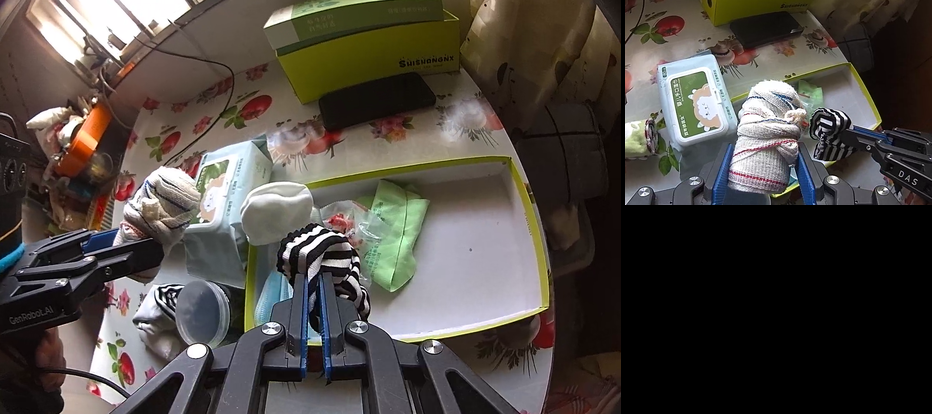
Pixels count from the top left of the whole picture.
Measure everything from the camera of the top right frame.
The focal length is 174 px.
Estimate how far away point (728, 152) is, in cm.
10.7
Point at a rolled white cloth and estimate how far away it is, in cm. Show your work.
Pixel: (765, 137)
Endpoints: (737, 131), (797, 142)
Apparent span = sqrt((797 - 737)^2 + (142 - 131)^2) = 61 px
Actual span: about 3.9 cm
Distance = focal length * actual span / apparent span = 174 * 3.9 / 61 = 11.1 cm
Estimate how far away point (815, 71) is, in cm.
31.0
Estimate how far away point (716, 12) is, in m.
0.30
